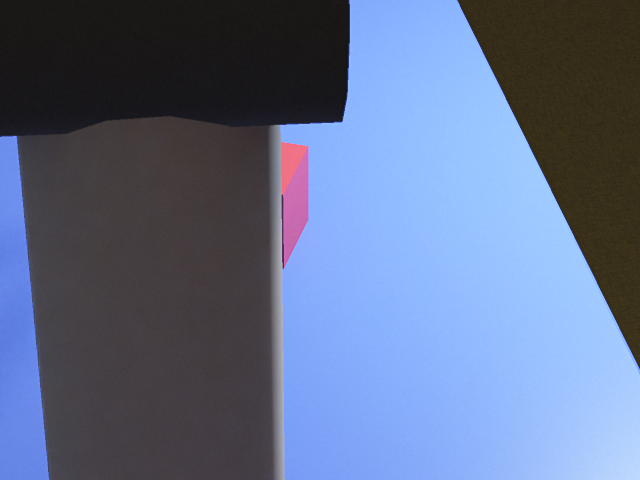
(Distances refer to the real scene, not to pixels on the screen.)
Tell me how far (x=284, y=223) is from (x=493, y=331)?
106 mm

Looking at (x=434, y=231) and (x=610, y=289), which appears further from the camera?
(x=610, y=289)

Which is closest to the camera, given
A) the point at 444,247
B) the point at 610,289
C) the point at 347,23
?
the point at 347,23

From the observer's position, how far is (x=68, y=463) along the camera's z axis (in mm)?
525

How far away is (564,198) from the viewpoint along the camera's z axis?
7.508 ft

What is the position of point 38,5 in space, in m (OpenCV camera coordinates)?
(-0.056, -0.046, 0.431)

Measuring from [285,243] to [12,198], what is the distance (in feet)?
0.466

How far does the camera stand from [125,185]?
467 mm

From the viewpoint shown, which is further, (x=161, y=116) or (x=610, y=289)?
(x=610, y=289)

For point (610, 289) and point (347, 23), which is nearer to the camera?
point (347, 23)

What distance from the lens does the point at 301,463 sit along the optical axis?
88.5 cm

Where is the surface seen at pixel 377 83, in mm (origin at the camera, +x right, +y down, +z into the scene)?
(30, -81, 1125)

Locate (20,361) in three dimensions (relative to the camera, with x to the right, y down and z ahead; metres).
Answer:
(-0.129, 0.052, 0.939)

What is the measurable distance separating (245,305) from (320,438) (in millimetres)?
406

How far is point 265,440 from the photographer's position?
1.731ft

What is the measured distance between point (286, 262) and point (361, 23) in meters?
0.223

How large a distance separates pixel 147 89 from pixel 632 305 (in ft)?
5.672

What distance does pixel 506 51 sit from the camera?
2.534 m

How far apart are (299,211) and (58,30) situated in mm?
574

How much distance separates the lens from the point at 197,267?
48.2 centimetres

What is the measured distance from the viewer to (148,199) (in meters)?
0.469

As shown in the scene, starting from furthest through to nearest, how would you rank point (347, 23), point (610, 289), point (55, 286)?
point (610, 289) > point (55, 286) > point (347, 23)

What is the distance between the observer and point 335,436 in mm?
899
